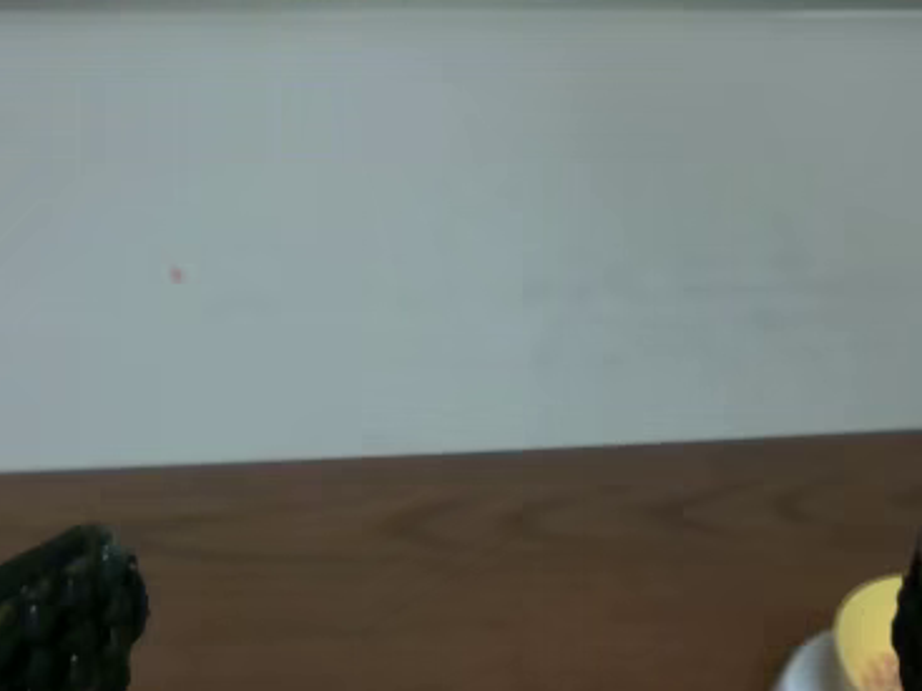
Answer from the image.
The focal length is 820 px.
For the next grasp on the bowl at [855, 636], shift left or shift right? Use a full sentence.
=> Horizontally, the bowl at [855, 636] is offset from the gripper to the right.
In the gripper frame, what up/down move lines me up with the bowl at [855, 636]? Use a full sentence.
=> The up/down offset of the bowl at [855, 636] from the tool axis, in the gripper's own frame, is 254 millimeters down.
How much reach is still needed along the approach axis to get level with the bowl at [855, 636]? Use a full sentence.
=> The axial distance from the jaws to the bowl at [855, 636] is 214 millimeters.
